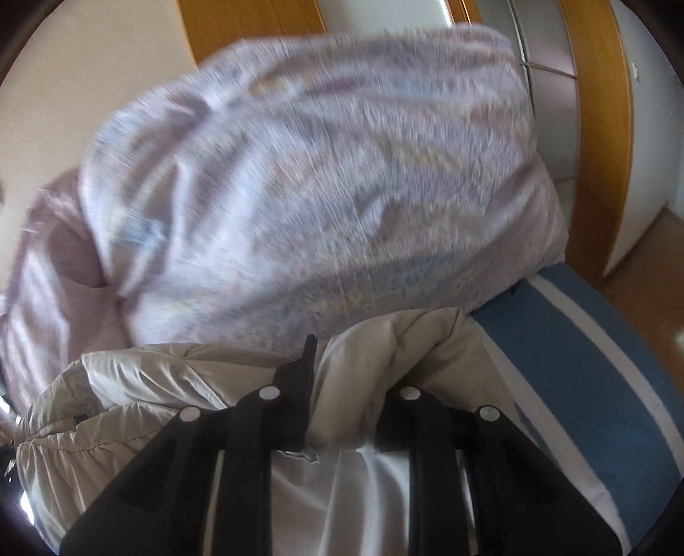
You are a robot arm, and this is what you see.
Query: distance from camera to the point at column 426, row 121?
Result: Approx. 16.7 centimeters
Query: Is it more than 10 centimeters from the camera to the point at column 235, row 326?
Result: Yes
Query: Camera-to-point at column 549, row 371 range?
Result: Approx. 18.1 centimeters
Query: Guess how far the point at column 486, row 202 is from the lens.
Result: Approx. 19.7 centimeters
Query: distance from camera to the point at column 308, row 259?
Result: Approx. 17.9 centimeters
